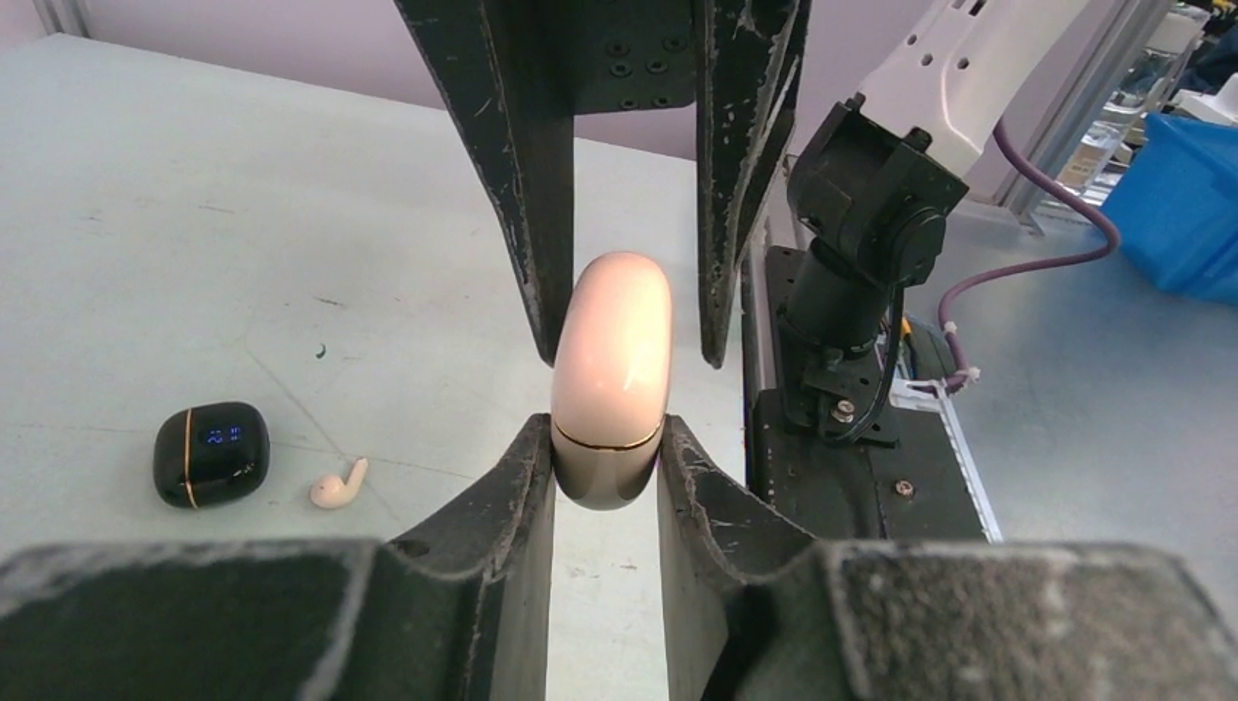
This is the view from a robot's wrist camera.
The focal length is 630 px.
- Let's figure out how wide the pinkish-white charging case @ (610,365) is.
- 2.2cm.
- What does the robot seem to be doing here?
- Two grippers are holding or passing a glossy pinkish case above a table.
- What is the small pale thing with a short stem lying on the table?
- A wireless earbud
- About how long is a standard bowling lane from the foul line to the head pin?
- About 18 metres (60 feet)
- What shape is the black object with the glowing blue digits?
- A rounded square
